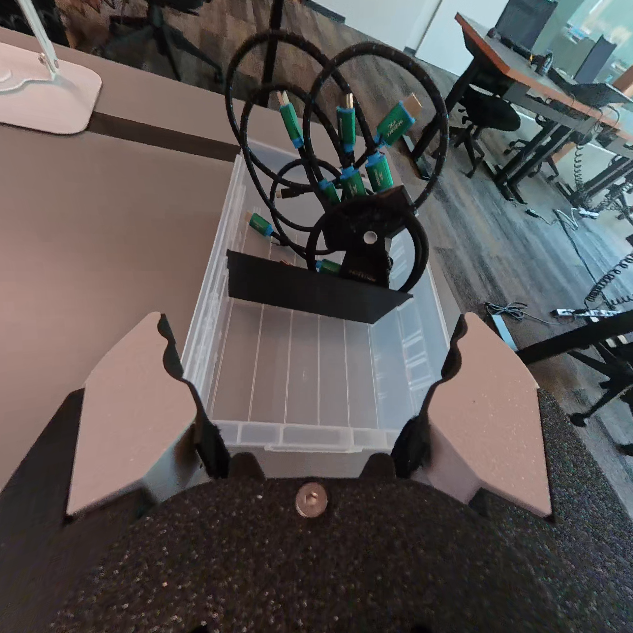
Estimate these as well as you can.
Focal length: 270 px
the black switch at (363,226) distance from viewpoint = 275 millimetres
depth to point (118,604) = 38 millimetres
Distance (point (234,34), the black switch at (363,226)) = 3086 millimetres
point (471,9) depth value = 3421 millimetres
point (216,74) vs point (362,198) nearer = point (362,198)
